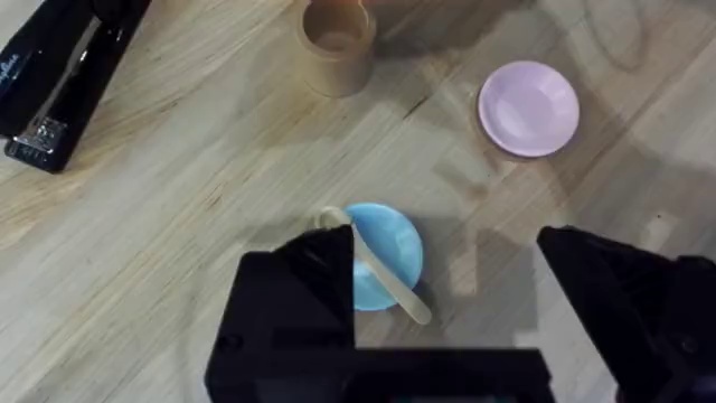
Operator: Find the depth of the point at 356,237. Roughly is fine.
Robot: 11 in or so.
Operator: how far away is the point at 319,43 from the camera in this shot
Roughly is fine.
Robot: Somewhere near 12 in.
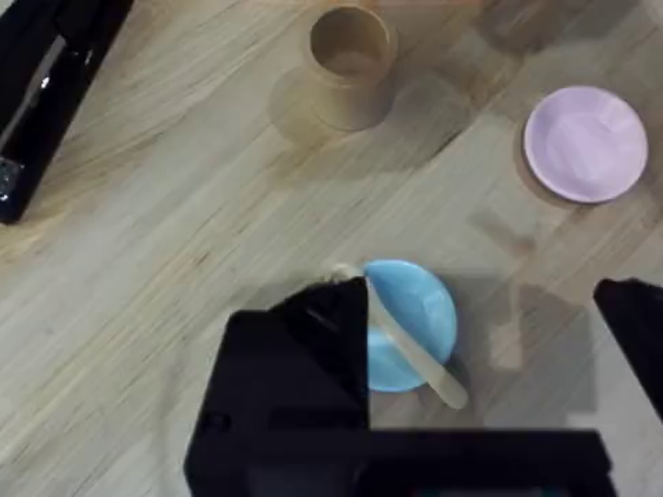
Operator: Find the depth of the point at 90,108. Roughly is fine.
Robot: 14 in or so.
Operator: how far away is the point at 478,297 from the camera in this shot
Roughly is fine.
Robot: Somewhere near 12 in.
